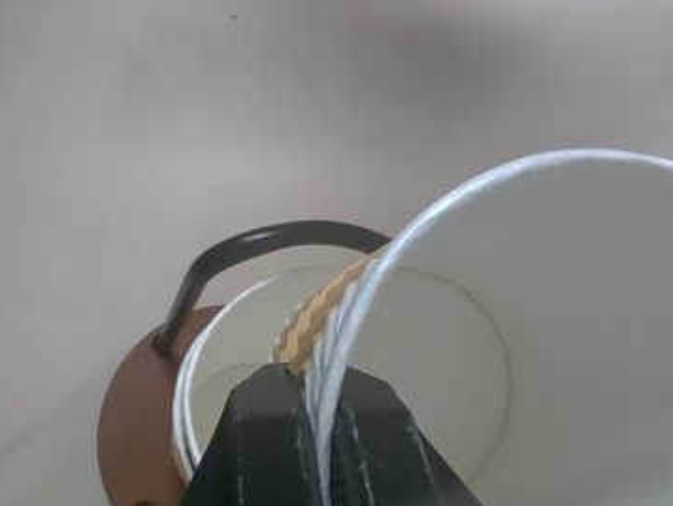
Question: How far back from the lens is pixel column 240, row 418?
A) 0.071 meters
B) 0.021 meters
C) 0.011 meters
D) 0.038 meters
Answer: A)

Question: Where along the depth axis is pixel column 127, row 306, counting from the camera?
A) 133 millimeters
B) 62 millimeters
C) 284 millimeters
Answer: C)

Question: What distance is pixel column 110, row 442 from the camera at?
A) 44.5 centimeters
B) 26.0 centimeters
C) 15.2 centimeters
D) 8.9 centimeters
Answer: B)

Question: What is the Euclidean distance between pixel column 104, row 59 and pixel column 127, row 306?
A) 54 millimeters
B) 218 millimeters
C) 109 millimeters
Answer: C)

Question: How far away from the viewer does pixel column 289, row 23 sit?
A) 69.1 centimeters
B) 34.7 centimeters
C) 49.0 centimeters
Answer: B)

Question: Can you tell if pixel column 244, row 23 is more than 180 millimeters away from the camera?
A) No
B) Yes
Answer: B)

